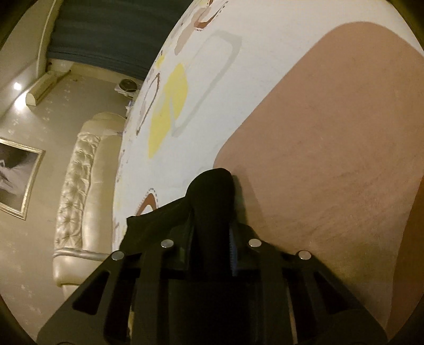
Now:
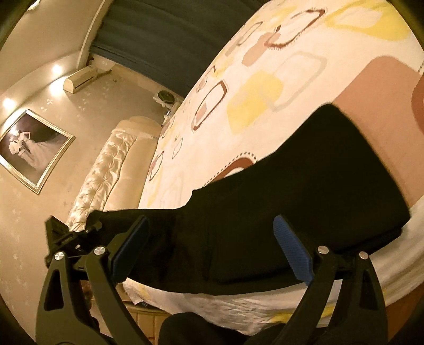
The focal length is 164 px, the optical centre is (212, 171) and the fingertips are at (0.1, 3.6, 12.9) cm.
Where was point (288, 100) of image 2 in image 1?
[186, 120]
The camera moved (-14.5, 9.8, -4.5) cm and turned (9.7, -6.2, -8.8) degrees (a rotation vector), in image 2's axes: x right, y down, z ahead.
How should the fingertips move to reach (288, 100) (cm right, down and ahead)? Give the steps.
Same point in image 1: (186, 120)
Lens distortion: too large to triangulate
Depth ≈ 25.8 cm
Right of the camera ≈ 14.2 cm
Down from the camera ≈ -13.1 cm
Offset = (right, down, depth) - fingertips = (14.2, -13.1, 25.8) - (0.1, 3.6, 12.9) = (14.1, -16.7, 12.9) cm
Is that point where the fingertips would close? no
